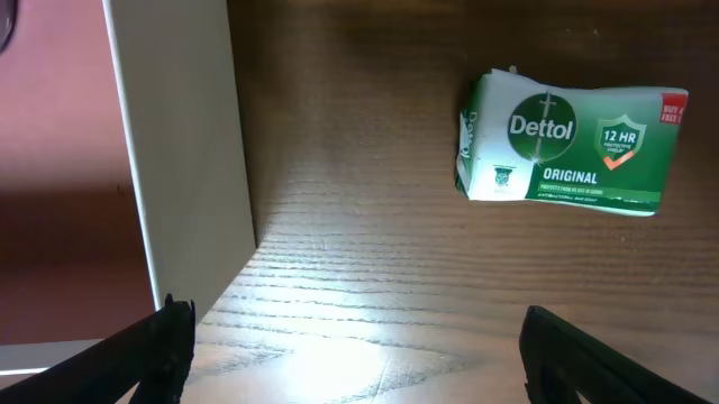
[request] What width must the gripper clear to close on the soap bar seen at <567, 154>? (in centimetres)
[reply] About 4.8cm.
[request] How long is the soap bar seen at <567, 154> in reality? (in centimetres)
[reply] About 8.9cm.
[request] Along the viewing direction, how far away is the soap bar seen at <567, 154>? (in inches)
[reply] About 5.9in.
